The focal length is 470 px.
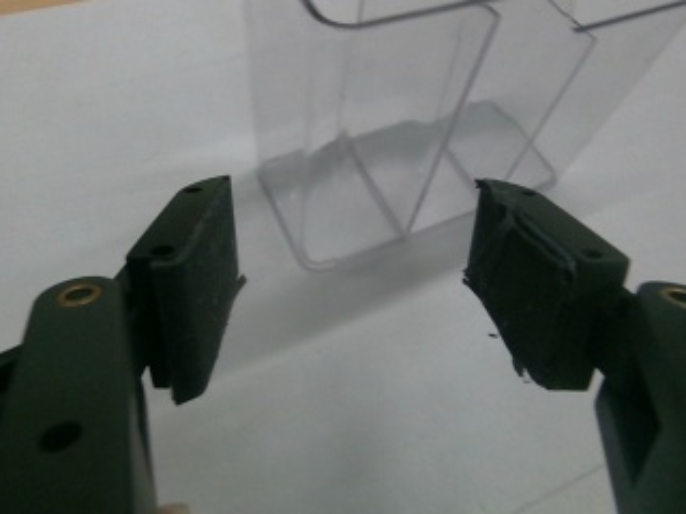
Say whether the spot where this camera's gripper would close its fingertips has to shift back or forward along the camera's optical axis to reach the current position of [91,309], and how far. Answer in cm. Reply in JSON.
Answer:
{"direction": "back", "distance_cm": 3.7}

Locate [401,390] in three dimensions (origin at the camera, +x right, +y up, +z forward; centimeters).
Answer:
(1.9, -4.5, 15.5)

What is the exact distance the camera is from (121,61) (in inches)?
8.77

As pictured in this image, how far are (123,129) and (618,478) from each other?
20.9 cm

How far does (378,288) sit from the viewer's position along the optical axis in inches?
6.89

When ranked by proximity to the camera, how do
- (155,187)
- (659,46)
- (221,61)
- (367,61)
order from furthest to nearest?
(221,61), (155,187), (659,46), (367,61)

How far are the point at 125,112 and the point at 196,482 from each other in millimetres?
160

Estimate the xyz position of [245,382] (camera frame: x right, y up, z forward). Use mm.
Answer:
(-32, -41, 151)

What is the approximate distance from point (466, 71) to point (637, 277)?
0.123 metres

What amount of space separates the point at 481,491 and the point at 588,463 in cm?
3.7

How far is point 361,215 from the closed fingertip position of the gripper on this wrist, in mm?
61

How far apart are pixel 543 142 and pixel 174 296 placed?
0.500 ft

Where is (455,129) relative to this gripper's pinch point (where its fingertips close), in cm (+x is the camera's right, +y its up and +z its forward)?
(3.4, 3.4, 3.4)

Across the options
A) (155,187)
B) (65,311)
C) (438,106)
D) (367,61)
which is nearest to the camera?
(65,311)

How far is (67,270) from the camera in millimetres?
164

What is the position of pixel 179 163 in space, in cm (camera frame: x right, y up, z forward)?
(-6.9, 3.9, 19.4)

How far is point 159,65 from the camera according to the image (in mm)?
224

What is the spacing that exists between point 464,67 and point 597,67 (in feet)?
0.190

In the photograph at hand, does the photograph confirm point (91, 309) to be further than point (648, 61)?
No

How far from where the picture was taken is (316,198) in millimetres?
148

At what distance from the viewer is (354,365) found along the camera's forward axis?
0.158 m

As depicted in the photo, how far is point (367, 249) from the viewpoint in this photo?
0.183 metres

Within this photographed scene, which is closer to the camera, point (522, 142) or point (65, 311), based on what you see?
point (65, 311)

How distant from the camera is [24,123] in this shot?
0.646 ft

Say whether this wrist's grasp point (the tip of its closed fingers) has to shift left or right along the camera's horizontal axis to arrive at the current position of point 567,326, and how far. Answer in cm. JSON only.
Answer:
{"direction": "right", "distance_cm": 3.9}

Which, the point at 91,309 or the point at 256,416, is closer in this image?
the point at 91,309

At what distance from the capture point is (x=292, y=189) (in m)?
0.157
